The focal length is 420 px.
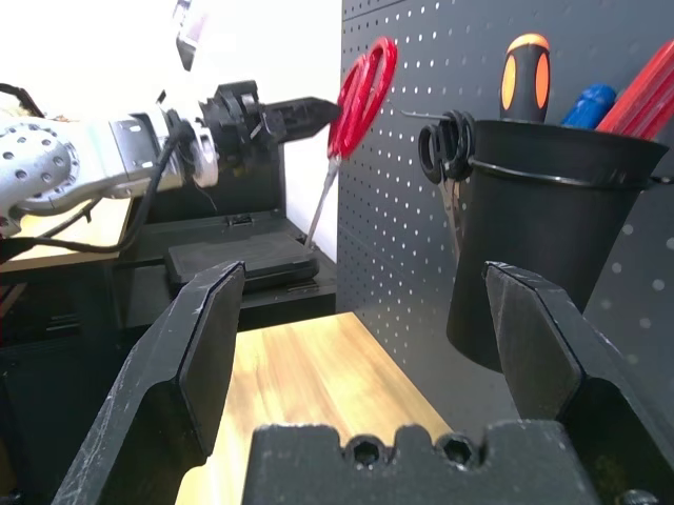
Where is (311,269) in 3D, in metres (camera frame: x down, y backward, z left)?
(0.044, -0.972, 0.050)

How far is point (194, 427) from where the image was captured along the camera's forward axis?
0.084 metres

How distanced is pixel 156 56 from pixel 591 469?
4.681 feet

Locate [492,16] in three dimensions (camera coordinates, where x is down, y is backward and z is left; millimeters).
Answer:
(-177, -315, -120)

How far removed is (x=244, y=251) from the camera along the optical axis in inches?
39.32

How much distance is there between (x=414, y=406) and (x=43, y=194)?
391 millimetres

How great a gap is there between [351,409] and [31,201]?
13.82 inches

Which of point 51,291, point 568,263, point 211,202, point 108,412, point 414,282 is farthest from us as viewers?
point 211,202

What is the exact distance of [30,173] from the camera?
23.7cm

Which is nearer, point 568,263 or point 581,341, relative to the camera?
point 581,341

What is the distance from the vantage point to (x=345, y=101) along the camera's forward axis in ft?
1.008

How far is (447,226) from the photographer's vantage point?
0.395 metres

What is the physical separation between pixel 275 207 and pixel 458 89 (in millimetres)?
1155

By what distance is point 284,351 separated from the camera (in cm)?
55.1

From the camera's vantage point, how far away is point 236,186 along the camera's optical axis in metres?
1.395

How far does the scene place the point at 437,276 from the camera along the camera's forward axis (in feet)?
1.373

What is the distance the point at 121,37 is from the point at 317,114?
45.82 inches

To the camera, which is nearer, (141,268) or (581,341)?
(581,341)

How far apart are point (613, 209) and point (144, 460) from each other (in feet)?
0.622

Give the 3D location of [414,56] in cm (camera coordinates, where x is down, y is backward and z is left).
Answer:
(-19.4, -41.7, -8.1)

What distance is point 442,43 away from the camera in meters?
0.373

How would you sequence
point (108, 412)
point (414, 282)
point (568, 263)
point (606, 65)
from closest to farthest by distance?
point (108, 412) < point (568, 263) < point (606, 65) < point (414, 282)
